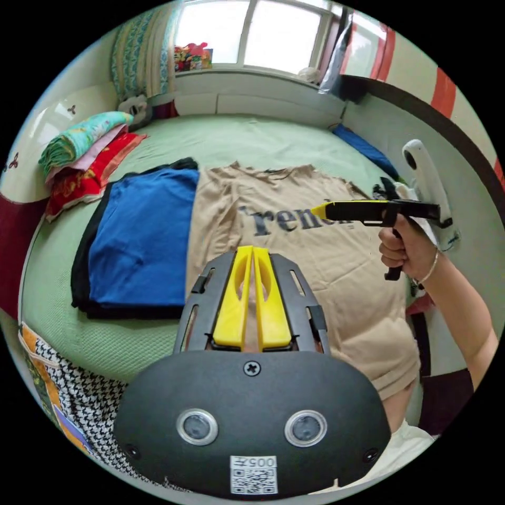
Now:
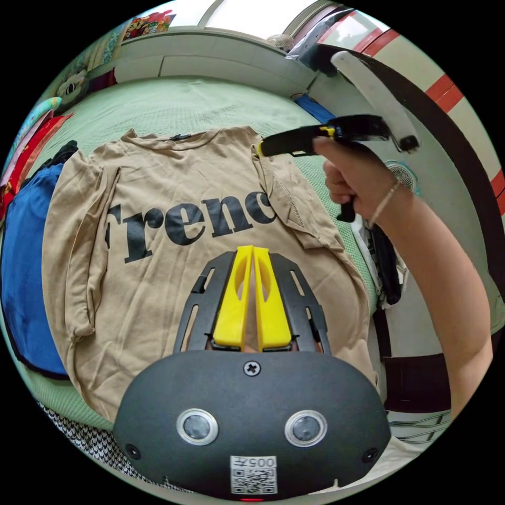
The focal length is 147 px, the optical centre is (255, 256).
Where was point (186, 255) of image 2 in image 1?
[289, 237]
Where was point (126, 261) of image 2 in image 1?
[255, 235]
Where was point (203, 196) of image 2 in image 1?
[293, 207]
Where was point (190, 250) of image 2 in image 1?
[290, 235]
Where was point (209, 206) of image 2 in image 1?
[297, 213]
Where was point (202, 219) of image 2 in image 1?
[295, 220]
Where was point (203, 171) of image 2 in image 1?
[289, 194]
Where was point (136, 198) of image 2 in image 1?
[255, 204]
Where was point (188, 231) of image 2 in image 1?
[289, 225]
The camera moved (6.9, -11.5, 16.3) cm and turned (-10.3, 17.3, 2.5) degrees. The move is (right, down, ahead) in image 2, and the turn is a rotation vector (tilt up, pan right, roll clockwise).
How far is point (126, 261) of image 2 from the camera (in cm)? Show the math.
Match in image 1: (255, 235)
Lens distortion: too large to triangulate
Estimated depth ≈ 15.4 cm
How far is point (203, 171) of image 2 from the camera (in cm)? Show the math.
Match in image 1: (289, 194)
Lens distortion: too large to triangulate
Estimated depth ≈ 24.4 cm
